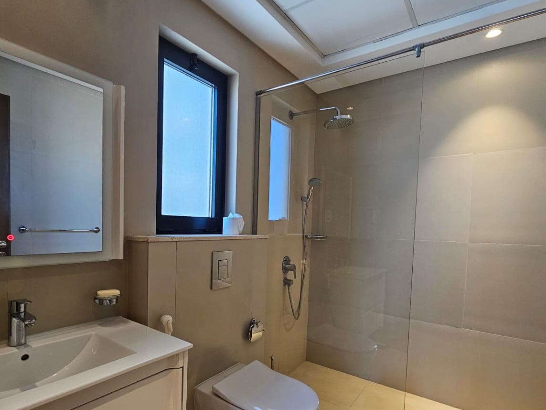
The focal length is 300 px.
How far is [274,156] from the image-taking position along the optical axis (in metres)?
2.27

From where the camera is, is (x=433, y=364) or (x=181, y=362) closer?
(x=181, y=362)

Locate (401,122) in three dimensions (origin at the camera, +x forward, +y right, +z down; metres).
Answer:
(2.16, 0.82, -0.52)

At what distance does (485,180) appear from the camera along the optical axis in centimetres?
221

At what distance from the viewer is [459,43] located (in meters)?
2.17

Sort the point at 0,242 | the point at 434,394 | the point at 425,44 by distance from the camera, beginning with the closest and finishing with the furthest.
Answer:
the point at 0,242 < the point at 425,44 < the point at 434,394

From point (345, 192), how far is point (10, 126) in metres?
1.89

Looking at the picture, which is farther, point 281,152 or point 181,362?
point 281,152

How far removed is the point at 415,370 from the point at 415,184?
136 cm

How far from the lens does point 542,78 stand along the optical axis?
2.13 meters

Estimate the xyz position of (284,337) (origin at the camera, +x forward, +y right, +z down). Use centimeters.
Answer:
(221, 7, 101)

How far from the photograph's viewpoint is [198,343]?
1.39m

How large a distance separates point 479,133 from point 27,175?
2578 millimetres

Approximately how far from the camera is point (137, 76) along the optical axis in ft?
4.51

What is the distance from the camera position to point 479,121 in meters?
2.26

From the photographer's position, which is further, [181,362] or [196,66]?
[196,66]

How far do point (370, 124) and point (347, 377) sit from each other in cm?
181

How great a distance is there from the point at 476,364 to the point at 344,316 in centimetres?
89

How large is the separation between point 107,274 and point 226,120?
1239mm

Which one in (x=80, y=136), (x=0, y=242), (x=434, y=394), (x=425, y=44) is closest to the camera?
(x=0, y=242)

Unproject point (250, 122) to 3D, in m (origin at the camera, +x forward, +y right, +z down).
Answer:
(2.12, -0.17, -0.55)

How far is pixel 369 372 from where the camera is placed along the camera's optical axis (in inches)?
84.6

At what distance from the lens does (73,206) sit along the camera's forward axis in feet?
3.60
